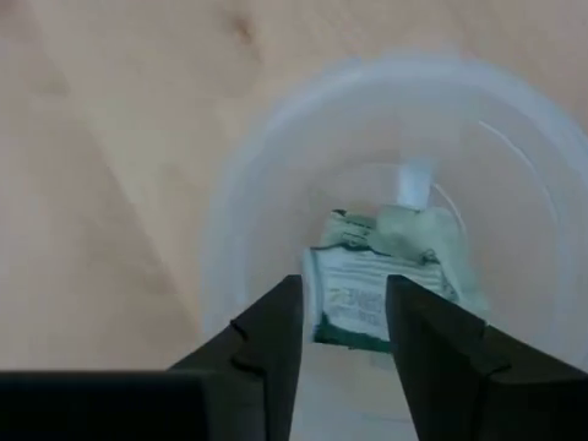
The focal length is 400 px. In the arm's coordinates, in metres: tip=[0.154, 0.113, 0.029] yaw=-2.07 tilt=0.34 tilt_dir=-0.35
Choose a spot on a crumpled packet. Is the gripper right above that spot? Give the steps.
Crumpled packet: pixel (403, 230)
Where the gripper would land: (339, 281)
Error right in the image ≈ 0.021 m
Error up in the image ≈ 0.015 m
Image right, in the arm's axes = (cos(yaw), sin(yaw)) = (cos(-2.07), sin(-2.07)) = (-0.479, -0.878)
Image up, in the arm's axes = (-sin(yaw), cos(yaw)) = (0.878, -0.479)
Move = error right × image right + error up × image up = 0.021 × (-0.479, -0.878) + 0.015 × (0.878, -0.479) = (0.003, -0.026) m
Goal = tip + move = (0.154, 0.113) + (0.003, -0.026) = (0.157, 0.087) m
Distance to move = √(0.003² + (-0.026)²) = 0.026 m
Lined up (within 0.02 m)? 0.026 ≥ 0.02, so no
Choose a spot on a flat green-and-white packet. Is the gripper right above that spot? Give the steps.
Flat green-and-white packet: pixel (354, 294)
Where the gripper would land: (339, 281)
Error right in the image ≈ 0.005 m
Error up in the image ≈ -0.004 m
Image right, in the arm's axes = (cos(yaw), sin(yaw)) = (cos(-2.07), sin(-2.07)) = (-0.479, -0.878)
Image up, in the arm's axes = (-sin(yaw), cos(yaw)) = (0.878, -0.479)
Move = error right × image right + error up × image up = 0.005 × (-0.479, -0.878) + (-0.004) × (0.878, -0.479) = (-0.006, -0.002) m
Goal = tip + move = (0.154, 0.113) + (-0.006, -0.002) = (0.148, 0.111) m
Distance to move = √((-0.006)² + (-0.002)²) = 0.006 m
Lined up (within 0.02 m)? 0.006 < 0.02, so yes
